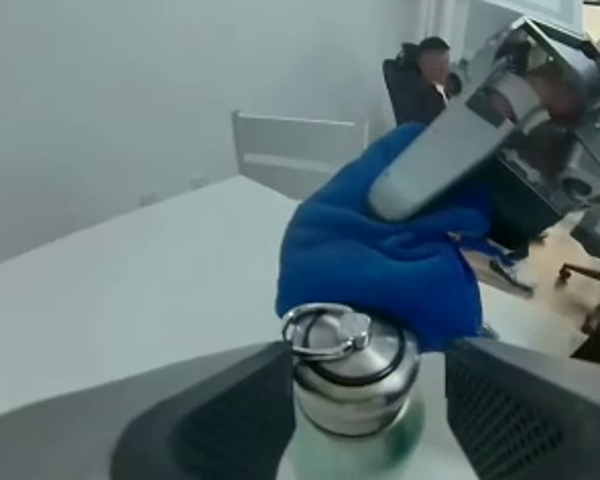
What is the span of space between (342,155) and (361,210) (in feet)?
1.882

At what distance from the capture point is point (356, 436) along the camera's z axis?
0.104 m

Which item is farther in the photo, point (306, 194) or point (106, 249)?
point (306, 194)

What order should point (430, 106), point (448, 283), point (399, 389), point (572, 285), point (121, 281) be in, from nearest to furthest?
point (399, 389)
point (448, 283)
point (121, 281)
point (572, 285)
point (430, 106)

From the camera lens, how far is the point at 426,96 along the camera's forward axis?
56.40 inches

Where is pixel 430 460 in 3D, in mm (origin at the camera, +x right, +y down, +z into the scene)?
(78, 152, 176)

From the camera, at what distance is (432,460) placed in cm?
17.5

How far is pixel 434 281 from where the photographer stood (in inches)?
4.73

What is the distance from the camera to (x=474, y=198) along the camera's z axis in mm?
136

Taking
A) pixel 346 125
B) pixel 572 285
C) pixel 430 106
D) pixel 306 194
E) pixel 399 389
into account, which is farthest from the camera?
pixel 430 106

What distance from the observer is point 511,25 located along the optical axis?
106 millimetres

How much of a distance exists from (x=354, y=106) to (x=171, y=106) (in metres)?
1.213

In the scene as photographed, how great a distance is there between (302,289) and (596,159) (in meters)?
0.154

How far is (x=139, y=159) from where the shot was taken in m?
1.213

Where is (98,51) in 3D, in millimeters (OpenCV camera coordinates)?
(-766, -638, 928)

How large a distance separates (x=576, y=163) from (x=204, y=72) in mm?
1450

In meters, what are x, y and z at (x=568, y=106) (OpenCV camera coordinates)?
(0.128, -0.062, 0.103)

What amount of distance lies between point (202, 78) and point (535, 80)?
1417 millimetres

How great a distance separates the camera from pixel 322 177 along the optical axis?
2.393ft

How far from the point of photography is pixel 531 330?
243 mm

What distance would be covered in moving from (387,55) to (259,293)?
2239 millimetres

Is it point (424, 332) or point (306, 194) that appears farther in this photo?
point (306, 194)

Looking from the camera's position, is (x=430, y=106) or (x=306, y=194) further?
(x=430, y=106)
